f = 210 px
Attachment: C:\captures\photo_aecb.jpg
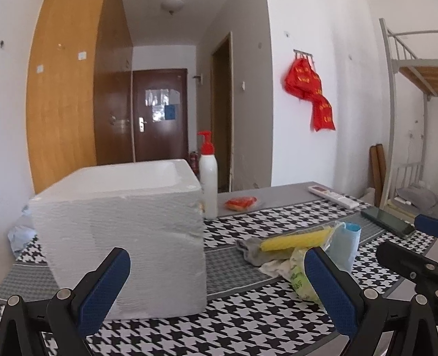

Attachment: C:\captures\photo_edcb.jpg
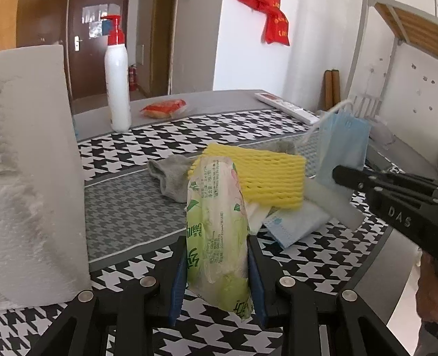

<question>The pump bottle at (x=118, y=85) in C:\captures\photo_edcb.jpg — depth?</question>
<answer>274mm.</answer>
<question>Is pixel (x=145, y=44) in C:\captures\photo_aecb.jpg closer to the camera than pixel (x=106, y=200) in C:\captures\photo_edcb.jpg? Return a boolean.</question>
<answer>False</answer>
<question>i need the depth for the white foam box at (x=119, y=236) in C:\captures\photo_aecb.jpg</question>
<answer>170mm.</answer>
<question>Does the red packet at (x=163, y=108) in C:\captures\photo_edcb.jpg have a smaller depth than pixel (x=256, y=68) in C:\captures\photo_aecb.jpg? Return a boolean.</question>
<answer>True</answer>
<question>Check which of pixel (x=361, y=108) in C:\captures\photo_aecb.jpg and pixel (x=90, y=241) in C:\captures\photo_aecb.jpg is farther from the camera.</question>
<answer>Pixel (x=361, y=108) in C:\captures\photo_aecb.jpg.</answer>
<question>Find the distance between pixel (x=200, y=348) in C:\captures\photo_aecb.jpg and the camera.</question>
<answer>169mm.</answer>
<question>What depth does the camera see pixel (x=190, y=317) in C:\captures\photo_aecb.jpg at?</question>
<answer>214mm.</answer>
